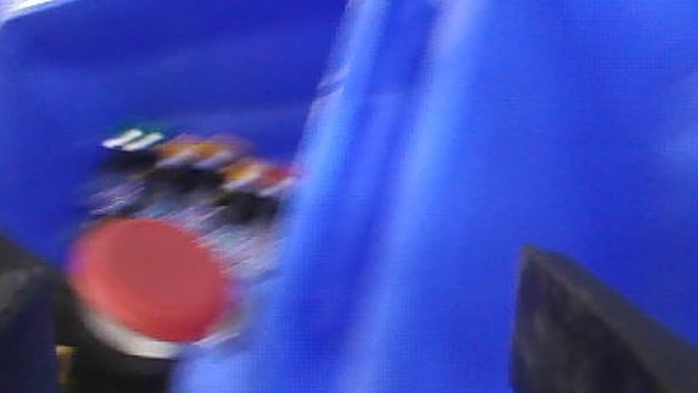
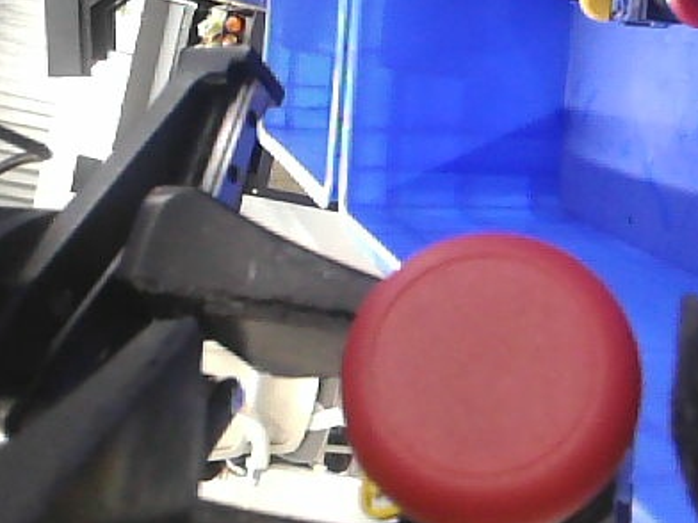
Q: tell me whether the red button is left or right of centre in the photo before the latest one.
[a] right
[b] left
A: [b] left
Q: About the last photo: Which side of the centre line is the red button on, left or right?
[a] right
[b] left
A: [a] right
